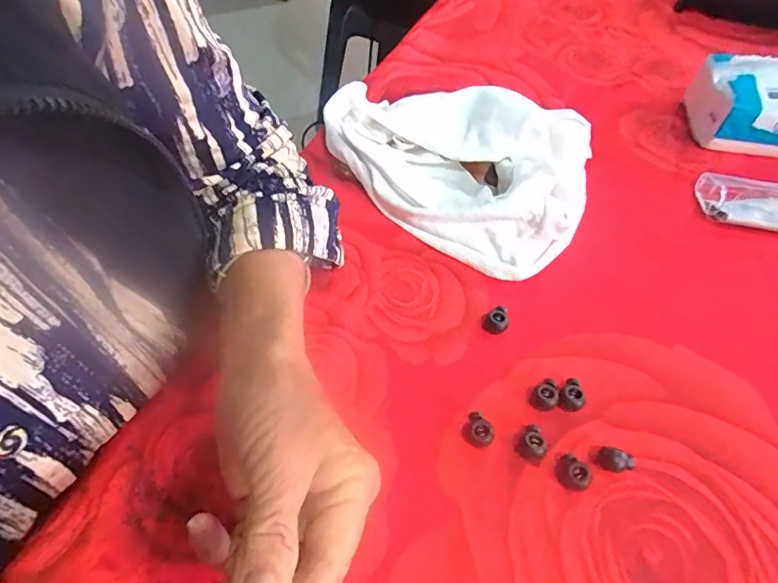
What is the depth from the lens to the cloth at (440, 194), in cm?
41.8
